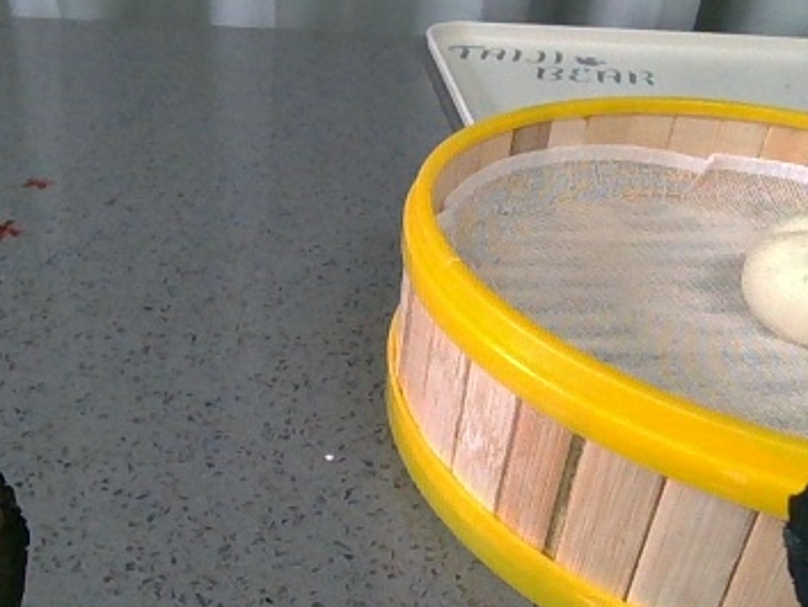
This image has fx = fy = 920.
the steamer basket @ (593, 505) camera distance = 19.6 centimetres
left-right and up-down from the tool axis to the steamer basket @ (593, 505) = Right 5.1 centimetres and down 6.1 centimetres
